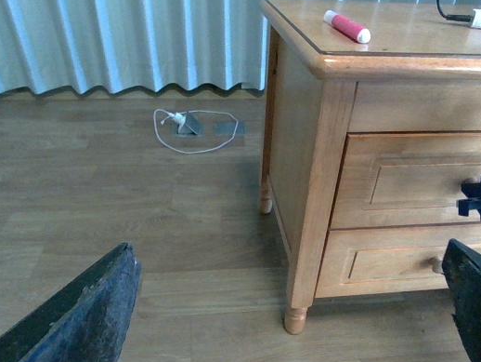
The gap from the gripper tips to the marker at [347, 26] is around 16.4 inches.
